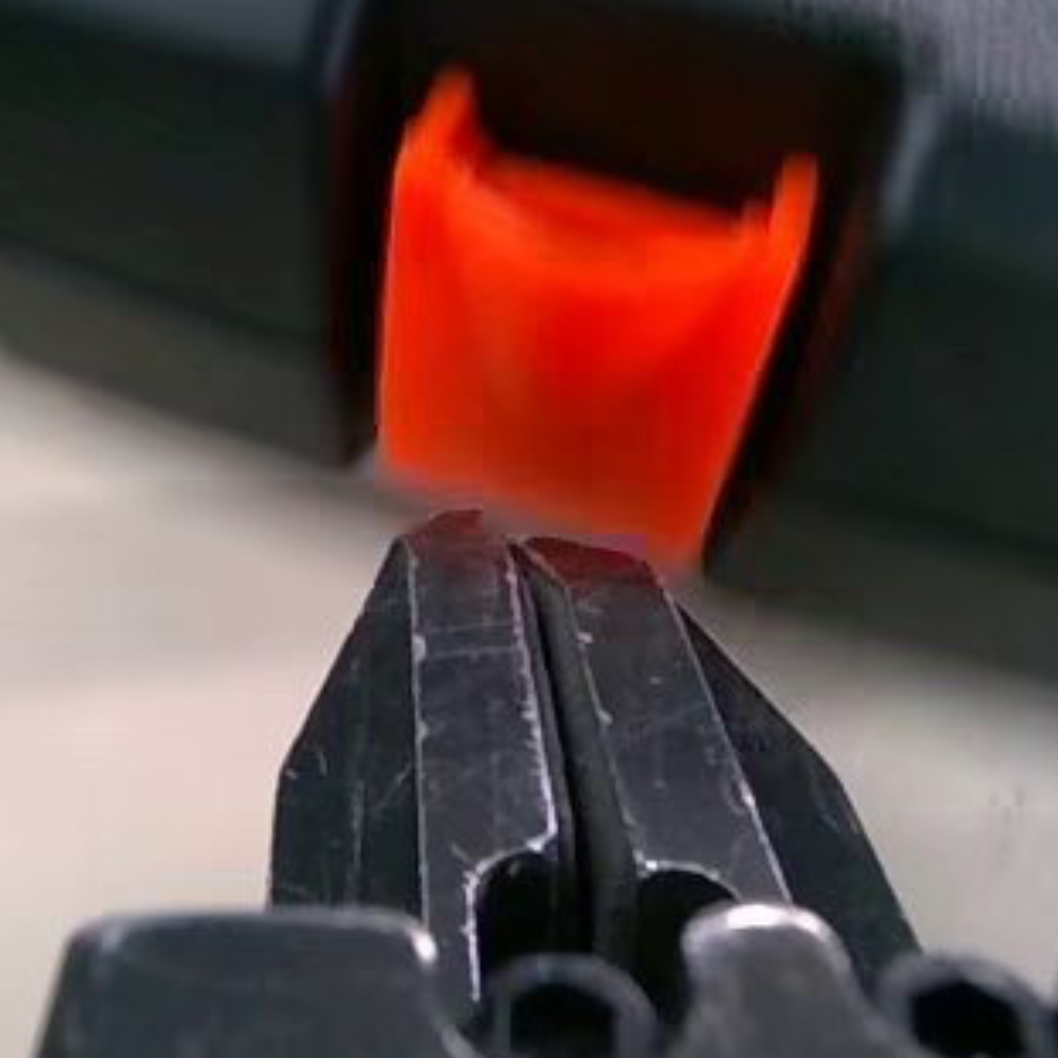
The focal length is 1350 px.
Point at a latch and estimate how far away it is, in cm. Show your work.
Location: (580, 335)
Edges: (381, 278), (762, 368)
Size in pixels = sqrt((762 - 381)^2 + (368 - 278)^2) = 391 px
Actual size ≈ 2.7 cm
Depth = focal length * actual size / size in pixels = 1350 * 2.7 / 391 = 9.3 cm
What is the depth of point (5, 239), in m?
0.113
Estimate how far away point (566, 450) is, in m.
0.097
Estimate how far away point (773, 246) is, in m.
0.082
